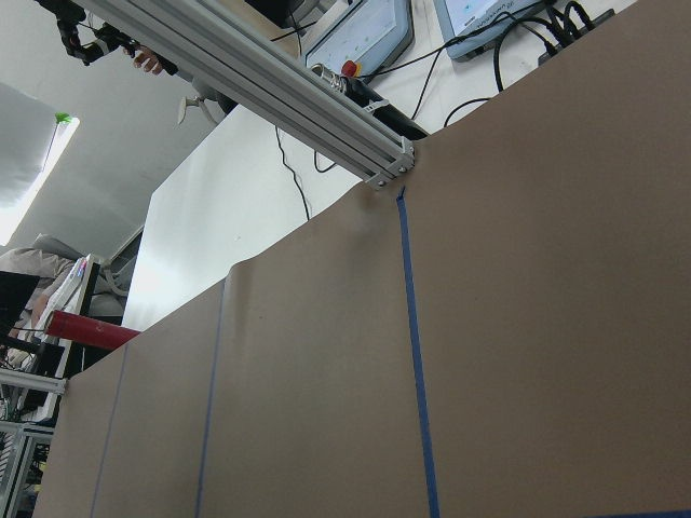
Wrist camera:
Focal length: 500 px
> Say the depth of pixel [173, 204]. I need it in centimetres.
152.0 centimetres.
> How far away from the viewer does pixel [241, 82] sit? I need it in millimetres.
466 millimetres.
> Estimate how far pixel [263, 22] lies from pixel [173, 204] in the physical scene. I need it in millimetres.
622 millimetres.
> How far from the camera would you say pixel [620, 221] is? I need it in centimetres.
38.0 centimetres.
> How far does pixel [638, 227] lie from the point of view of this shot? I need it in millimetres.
368 millimetres.
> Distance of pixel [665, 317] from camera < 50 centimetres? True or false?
True.
